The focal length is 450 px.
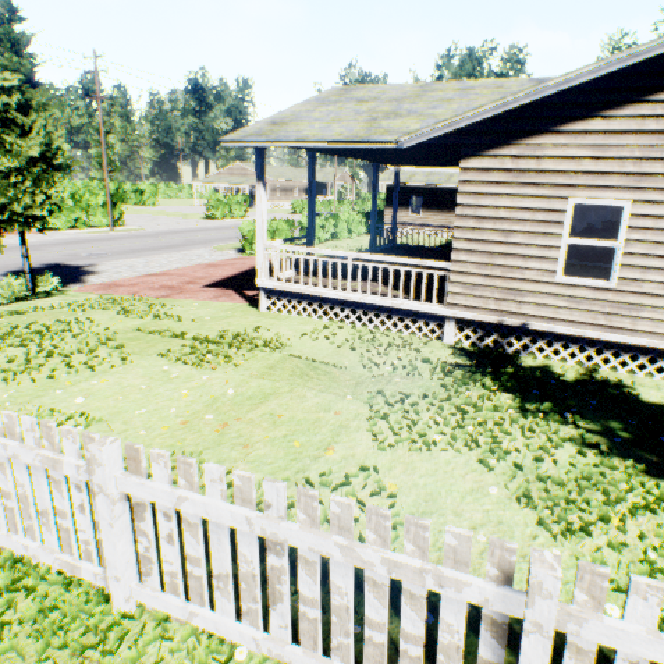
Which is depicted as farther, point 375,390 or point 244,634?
point 375,390

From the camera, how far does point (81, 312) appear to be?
36.8 feet

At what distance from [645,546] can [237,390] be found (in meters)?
4.84

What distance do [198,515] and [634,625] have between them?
2.19 metres

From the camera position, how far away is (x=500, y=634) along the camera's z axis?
208 centimetres

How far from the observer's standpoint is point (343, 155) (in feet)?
44.2

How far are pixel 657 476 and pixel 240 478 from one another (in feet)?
13.8

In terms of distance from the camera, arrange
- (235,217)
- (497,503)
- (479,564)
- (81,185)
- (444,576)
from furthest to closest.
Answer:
(81,185) → (235,217) → (497,503) → (479,564) → (444,576)

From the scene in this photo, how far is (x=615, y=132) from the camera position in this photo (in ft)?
23.7

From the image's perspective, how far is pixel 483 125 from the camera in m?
8.17

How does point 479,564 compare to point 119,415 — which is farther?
point 119,415

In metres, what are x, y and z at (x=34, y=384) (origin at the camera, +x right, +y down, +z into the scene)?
(-4.14, 0.71, 6.65)

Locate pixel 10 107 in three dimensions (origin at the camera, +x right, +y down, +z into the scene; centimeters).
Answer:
(-889, -628, 1268)

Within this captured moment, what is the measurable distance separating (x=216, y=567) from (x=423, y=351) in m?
6.88

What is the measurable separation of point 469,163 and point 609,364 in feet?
15.8

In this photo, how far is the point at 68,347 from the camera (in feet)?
27.1

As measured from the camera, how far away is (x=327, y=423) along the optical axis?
536cm

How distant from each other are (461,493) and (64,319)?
9.56m

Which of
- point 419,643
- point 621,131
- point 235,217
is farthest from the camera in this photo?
point 235,217

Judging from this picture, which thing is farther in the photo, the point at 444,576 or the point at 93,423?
the point at 93,423

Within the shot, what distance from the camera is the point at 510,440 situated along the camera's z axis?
481cm

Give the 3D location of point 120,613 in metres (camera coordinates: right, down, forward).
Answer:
(-1.35, 1.80, 3.12)

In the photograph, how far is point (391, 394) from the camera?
5929 millimetres
